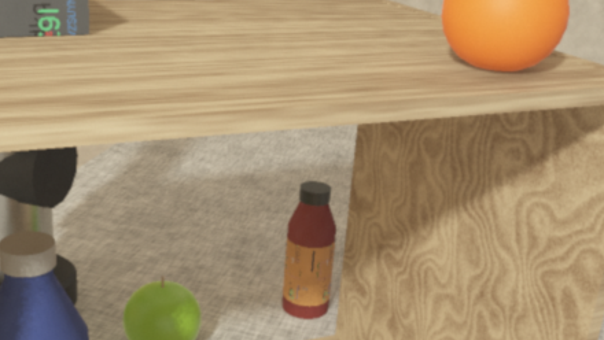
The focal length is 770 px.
closer: point (205, 21) or point (110, 121) ... point (110, 121)
farther from viewpoint point (571, 62) vs point (13, 220) ... point (13, 220)
depth reading for point (294, 257) ... 0.731 m
point (571, 62) distance from point (205, 21) ... 0.210 m
point (10, 183) distance to camera ... 0.648 m
depth reading for point (503, 239) ... 0.490 m
3D distance between point (294, 257) and point (13, 220) ... 0.260 m
